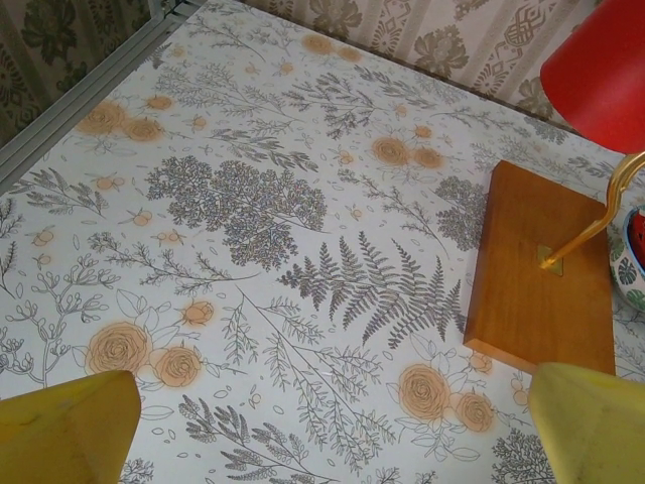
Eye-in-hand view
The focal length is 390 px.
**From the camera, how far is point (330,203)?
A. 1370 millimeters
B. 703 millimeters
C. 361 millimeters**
C

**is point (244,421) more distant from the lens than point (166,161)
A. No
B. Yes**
A

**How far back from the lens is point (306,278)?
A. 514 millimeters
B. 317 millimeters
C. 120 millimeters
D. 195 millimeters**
B

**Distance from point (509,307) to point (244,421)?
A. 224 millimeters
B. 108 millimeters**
A

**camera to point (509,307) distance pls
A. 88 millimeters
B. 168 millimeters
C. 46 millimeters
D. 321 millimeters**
D

